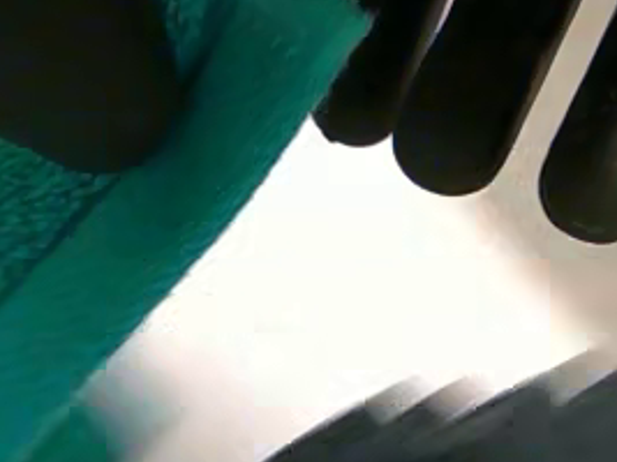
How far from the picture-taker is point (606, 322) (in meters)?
0.619

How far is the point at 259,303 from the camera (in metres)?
0.417

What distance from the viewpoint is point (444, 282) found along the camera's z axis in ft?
1.879

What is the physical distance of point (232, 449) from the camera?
13.57 inches

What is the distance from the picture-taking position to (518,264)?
0.636 meters

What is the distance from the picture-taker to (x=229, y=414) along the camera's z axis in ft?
1.168

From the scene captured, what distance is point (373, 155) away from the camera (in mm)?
626

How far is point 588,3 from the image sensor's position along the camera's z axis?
0.576m

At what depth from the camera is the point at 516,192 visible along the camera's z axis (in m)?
0.625
